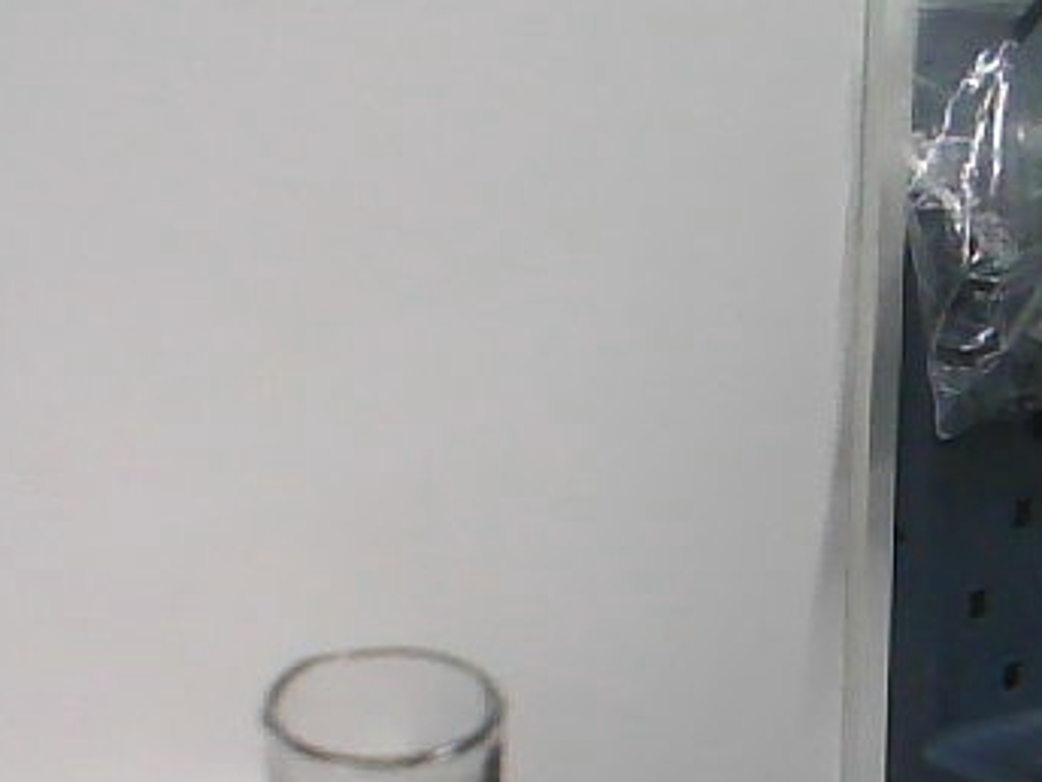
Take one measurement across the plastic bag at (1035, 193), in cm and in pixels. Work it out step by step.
True size ≈ 23.0 cm
Opposite edges: (1032, 412), (1038, 27)
Size in the image = sqrt((1038 - 1032)^2 + (412 - 27)^2) = 385 px
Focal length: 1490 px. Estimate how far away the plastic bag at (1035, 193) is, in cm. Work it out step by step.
Distance = focal length * true size / size in the image = 1490 * 23.0 / 385 = 89.0 cm
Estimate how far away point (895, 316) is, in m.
0.91
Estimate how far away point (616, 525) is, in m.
0.89
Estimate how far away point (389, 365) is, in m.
0.80
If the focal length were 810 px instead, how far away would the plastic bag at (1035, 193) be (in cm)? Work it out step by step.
Distance = focal length * true size / size in the image = 810 * 23.0 / 385 = 48.4 cm
